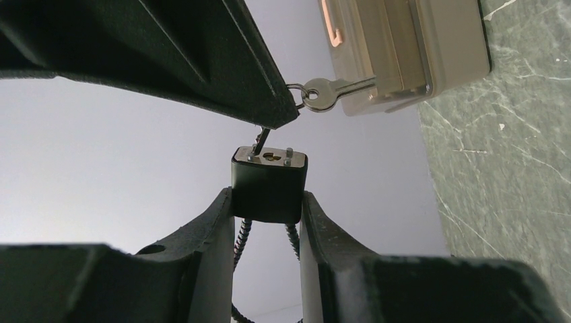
if the fingers only open to 7 cm, is the lock located at column 268, row 173 too wide for them? True or false? False
where is the lock located at column 268, row 173 relative to the silver key located at column 330, row 90 in camera left/right, up/down, forward/back terms? Report lengths in centimeters. Positive means left and up and forward. (2.6, -3.5, 0.2)
